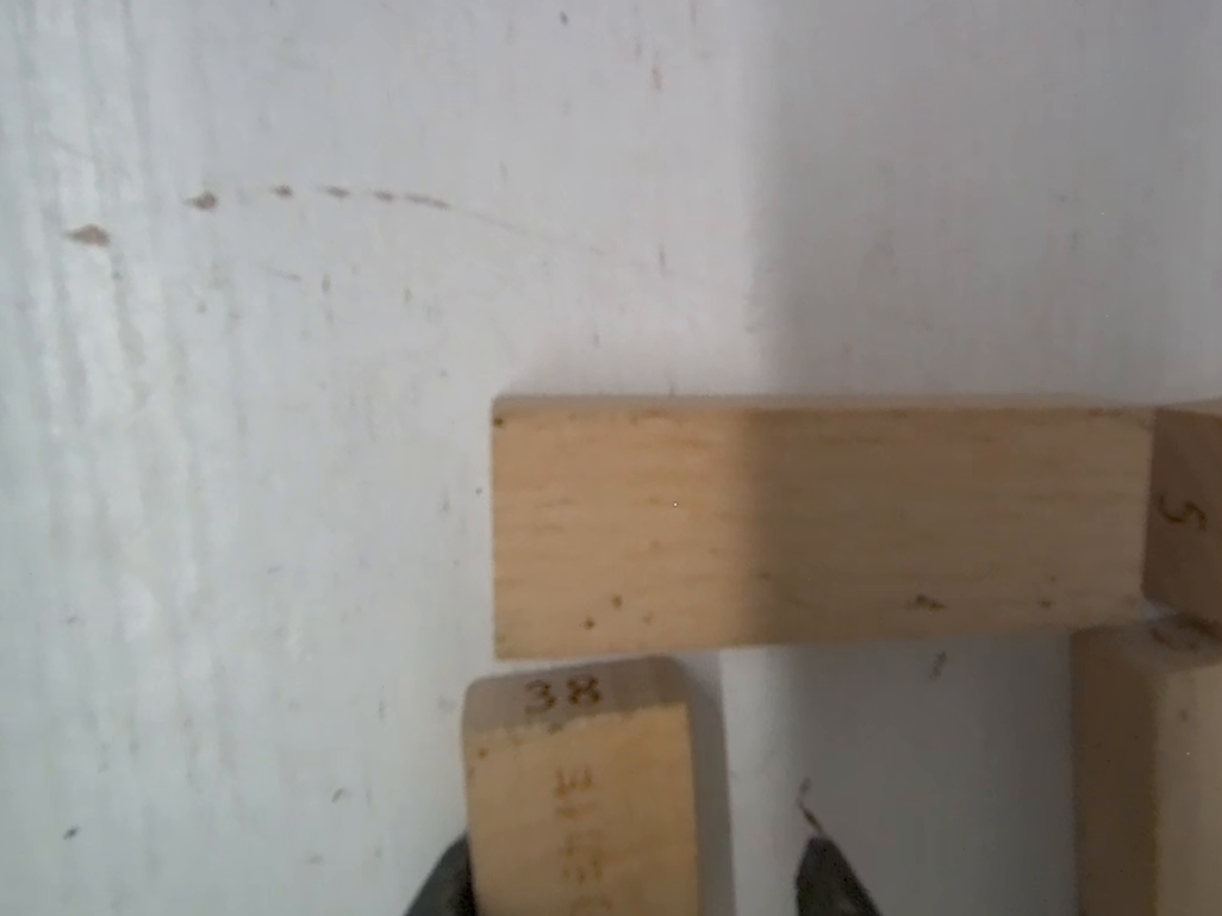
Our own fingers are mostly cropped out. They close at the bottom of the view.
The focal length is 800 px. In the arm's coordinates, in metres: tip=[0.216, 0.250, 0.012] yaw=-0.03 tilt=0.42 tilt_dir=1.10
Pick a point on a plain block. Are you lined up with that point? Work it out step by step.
Plain block: pixel (1196, 711)
Where the gripper would land: (629, 891)
Offset right in the image ≈ 0.068 m
Offset up in the image ≈ 0.020 m
Image right, in the arm's axes = (cos(yaw), sin(yaw)) = (cos(-0.03), sin(-0.03)) = (1.000, -0.030)
Image up, in the arm's axes = (-sin(yaw), cos(yaw)) = (0.030, 1.000)
Move = offset right × image right + offset up × image up = 0.068 × (1.000, -0.030) + 0.020 × (0.030, 1.000) = (0.069, 0.018) m
Goal = tip + move = (0.216, 0.250) + (0.069, 0.018) = (0.285, 0.268) m
Length of the move = √(0.069² + 0.018²) = 0.071 m
Lined up (within 0.02 m)? 0.071 ≥ 0.02, so no
